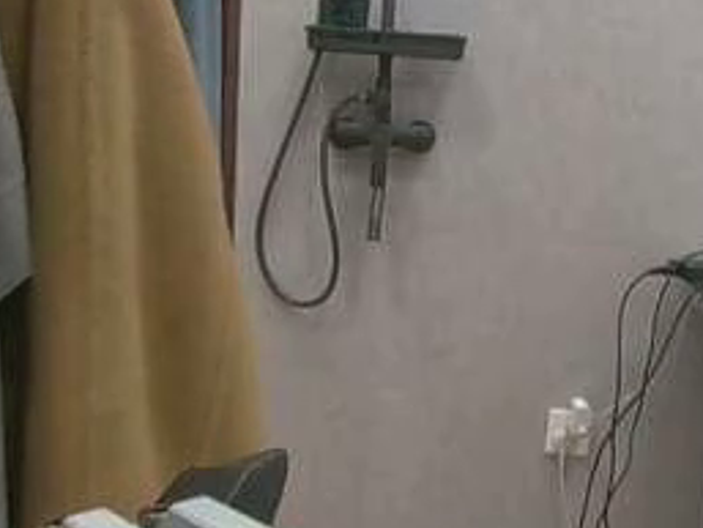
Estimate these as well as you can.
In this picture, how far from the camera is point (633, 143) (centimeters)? 198.9 centimeters
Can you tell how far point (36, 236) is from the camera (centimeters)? 54.4 centimeters
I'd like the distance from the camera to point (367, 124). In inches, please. 76.7 inches
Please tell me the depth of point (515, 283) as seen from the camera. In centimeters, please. 204.3 centimeters
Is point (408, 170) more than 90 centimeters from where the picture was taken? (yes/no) yes
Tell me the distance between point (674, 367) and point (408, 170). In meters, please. 0.630 meters
